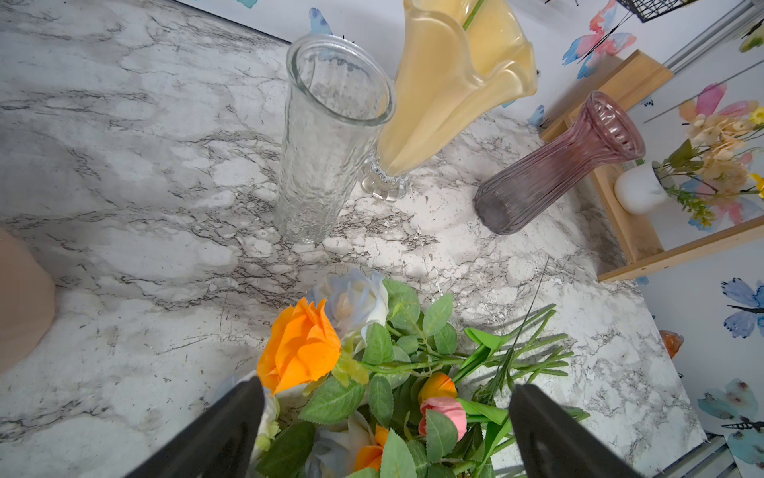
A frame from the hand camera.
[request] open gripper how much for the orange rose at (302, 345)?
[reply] My estimate is 0.054 metres.
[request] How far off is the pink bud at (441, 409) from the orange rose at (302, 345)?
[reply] Roughly 0.138 metres in a straight line.
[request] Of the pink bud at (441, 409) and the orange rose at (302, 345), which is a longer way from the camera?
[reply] I think the pink bud.
